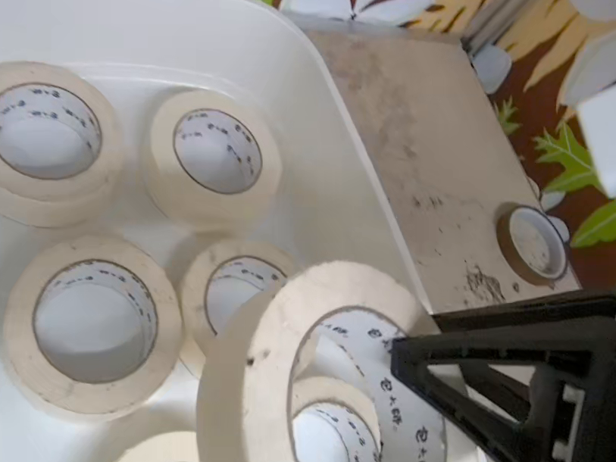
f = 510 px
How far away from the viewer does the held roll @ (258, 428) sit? 16.0 cm
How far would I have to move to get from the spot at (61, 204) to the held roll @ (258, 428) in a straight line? 25.5 cm
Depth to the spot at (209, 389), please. 17.6 cm
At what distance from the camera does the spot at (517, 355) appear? 18.5 cm
